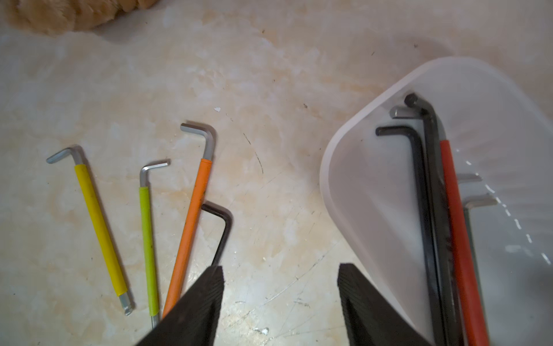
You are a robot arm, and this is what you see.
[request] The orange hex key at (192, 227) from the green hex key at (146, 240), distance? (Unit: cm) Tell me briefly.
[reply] I get 5.1 cm.
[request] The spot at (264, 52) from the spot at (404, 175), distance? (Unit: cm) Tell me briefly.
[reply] I get 20.3 cm.
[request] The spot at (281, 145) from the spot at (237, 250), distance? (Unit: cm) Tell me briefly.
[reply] I get 11.5 cm.
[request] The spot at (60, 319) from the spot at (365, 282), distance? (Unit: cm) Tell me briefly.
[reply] I get 30.8 cm.
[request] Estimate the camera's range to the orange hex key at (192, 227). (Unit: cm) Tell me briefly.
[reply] About 20.1 cm from the camera.
